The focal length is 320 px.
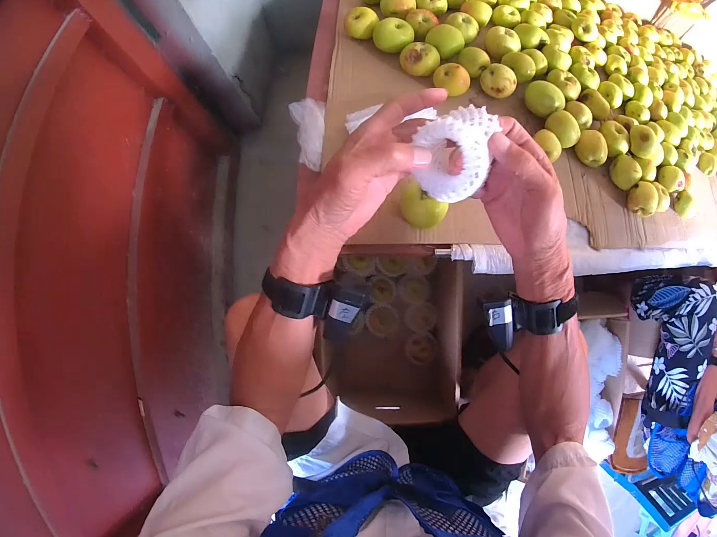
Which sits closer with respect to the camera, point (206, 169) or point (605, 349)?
point (605, 349)

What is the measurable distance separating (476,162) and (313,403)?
38.9cm

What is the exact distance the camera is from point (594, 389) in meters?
0.563

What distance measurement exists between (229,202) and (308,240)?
0.666 metres

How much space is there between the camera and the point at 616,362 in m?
0.539

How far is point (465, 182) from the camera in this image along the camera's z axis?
0.228m

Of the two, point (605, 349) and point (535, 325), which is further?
point (605, 349)

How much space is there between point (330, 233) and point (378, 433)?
0.403 metres

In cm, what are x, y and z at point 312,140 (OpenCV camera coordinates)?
(-6.9, -18.6, 43.0)

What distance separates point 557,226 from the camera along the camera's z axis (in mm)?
225

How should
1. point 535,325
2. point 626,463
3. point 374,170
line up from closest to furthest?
point 374,170 < point 535,325 < point 626,463

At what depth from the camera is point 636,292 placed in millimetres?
554

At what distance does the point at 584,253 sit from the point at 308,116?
0.475 meters

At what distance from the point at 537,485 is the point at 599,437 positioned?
1.631 feet

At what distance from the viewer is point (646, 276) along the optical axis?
20.58 inches

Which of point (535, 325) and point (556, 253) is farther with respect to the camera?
point (535, 325)

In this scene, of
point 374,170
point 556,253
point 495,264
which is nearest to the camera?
point 374,170

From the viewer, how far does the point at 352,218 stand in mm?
282

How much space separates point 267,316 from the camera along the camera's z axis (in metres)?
0.297

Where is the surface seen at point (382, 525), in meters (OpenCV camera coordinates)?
(0.016, 0.254, 0.235)

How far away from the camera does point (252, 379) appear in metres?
0.310

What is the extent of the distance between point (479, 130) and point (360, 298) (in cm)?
17.8

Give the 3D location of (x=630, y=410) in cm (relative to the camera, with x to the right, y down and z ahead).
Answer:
(71.9, 37.8, 53.8)
